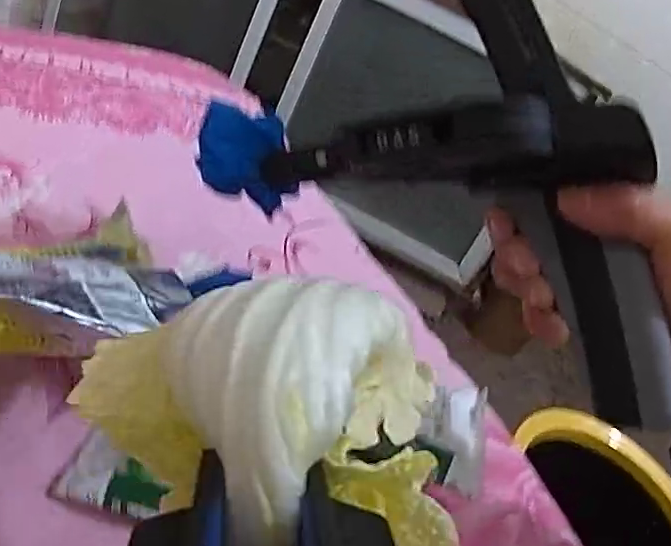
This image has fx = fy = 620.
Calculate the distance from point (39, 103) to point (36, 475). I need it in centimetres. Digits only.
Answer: 40.0
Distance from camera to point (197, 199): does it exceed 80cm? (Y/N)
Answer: N
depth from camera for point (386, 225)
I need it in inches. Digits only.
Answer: 60.3
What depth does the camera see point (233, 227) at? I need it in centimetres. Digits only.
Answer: 47.9
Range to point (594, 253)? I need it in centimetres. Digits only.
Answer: 23.8
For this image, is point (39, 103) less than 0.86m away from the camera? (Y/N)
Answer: Y
